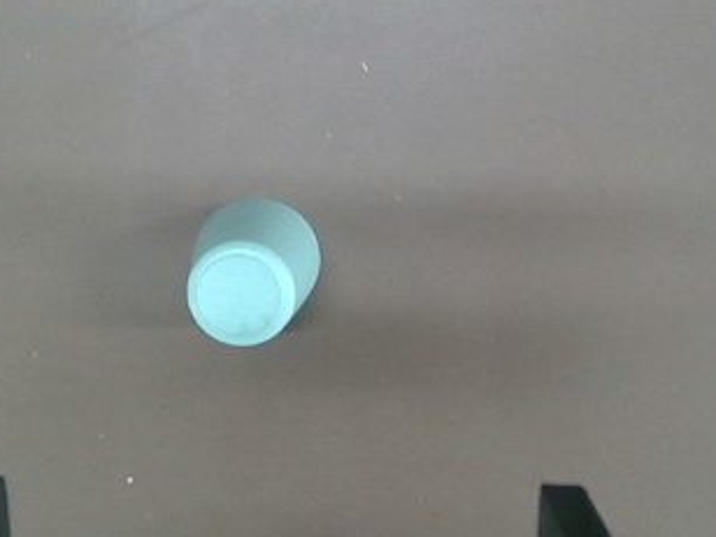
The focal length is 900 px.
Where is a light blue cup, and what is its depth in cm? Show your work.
Location: (256, 256)
Endpoints: (196, 244), (305, 298)
Span in pixels = sqrt((305 - 196)^2 + (298 - 244)^2) = 122 px
Physical span ≈ 6.4 cm
Distance from the camera = focal length * physical span / span in pixels = 900 * 6.4 / 122 = 47.2 cm
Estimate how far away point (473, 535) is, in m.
0.573
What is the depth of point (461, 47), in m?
0.527
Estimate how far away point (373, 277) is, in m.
0.548
